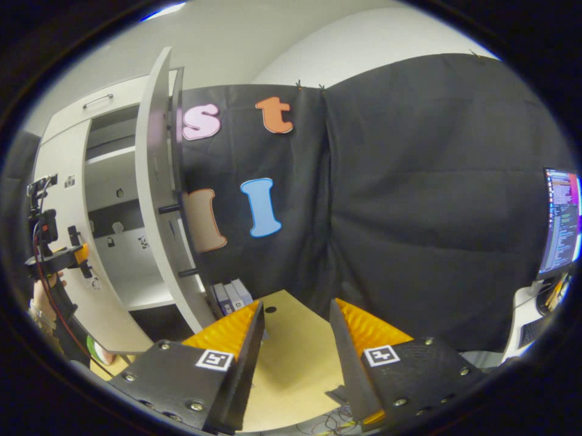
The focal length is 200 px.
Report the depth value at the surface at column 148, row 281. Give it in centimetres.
47.9 centimetres
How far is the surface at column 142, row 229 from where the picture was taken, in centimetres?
51.5 centimetres
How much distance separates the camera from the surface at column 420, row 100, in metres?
0.472 metres
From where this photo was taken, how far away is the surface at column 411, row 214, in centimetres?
60.6 centimetres
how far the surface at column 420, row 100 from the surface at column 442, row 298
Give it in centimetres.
85.2 centimetres
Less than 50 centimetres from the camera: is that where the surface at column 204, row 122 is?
no
